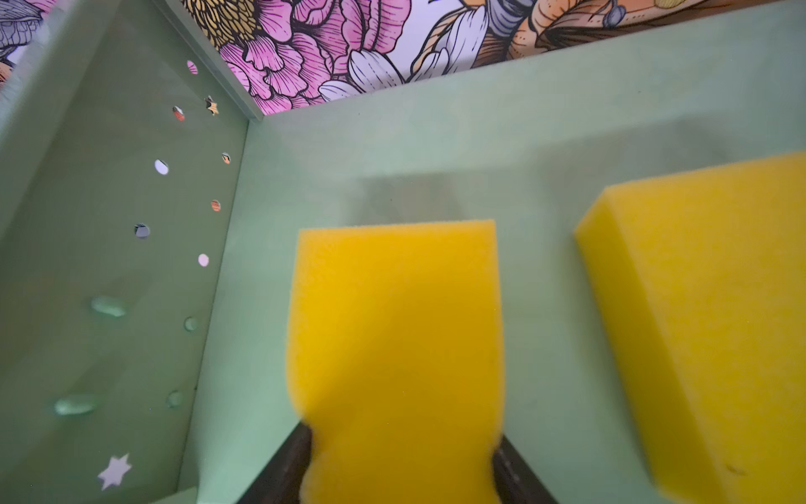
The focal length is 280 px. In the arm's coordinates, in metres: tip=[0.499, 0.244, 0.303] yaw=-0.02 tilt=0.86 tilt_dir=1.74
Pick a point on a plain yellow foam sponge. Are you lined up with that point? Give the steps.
Plain yellow foam sponge: at (692, 244)
Spot straight below the gripper: (400, 423)
Gap right in the picture ≈ 0.091 m
Gap up in the picture ≈ 0.047 m
Picture right, in the arm's axes = (cos(yaw), sin(yaw)) = (cos(-0.02), sin(-0.02)) = (1.000, -0.020)
Picture up, in the arm's axes = (-sin(yaw), cos(yaw)) = (0.020, 1.000)
Move = gap right × picture right + gap up × picture up = 0.091 × (1.000, -0.020) + 0.047 × (0.020, 1.000) = (0.092, 0.045) m
Goal = tip + move = (0.499, 0.244) + (0.092, 0.045) = (0.591, 0.289) m
Distance to move = √(0.092² + 0.045²) = 0.102 m
Lined up (within 0.02 m)? 0.102 ≥ 0.02, so no
